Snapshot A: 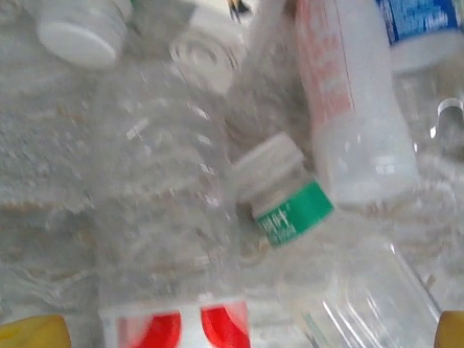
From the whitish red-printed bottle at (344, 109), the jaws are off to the left as seen in the photo.
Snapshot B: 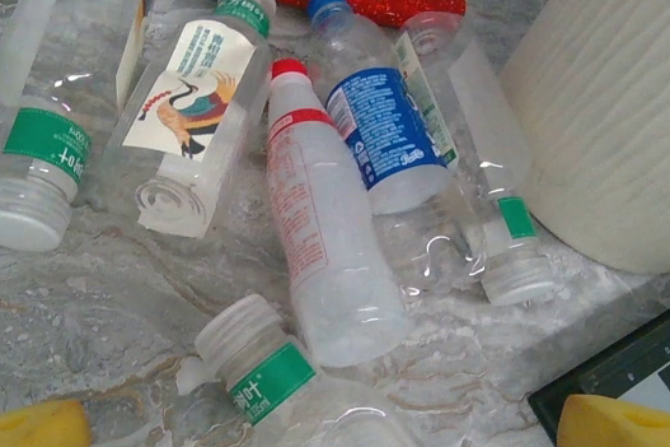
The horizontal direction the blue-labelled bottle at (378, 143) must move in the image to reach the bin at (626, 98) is right.
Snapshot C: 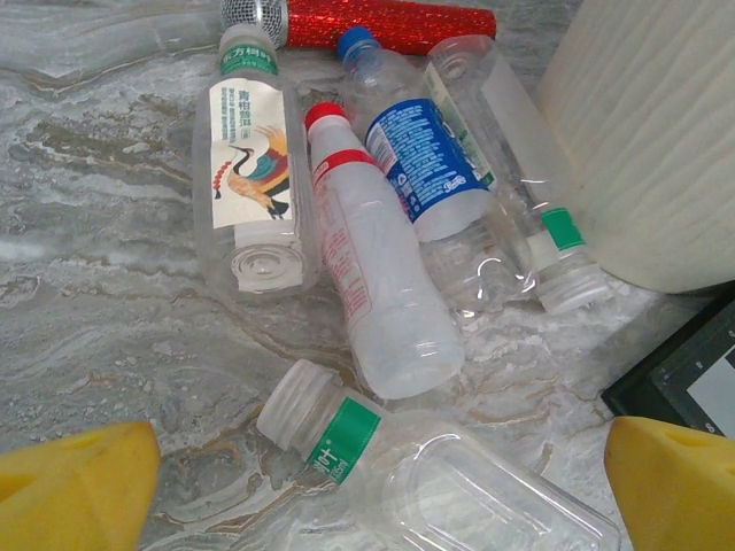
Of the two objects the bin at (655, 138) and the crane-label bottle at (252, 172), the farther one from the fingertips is the bin.
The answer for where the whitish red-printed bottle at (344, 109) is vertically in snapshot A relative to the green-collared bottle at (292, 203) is up.
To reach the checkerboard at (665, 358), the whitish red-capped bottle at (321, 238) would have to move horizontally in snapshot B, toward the right.
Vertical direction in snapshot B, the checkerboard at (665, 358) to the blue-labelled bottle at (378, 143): up.
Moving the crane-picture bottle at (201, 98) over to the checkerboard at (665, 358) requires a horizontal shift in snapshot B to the right.
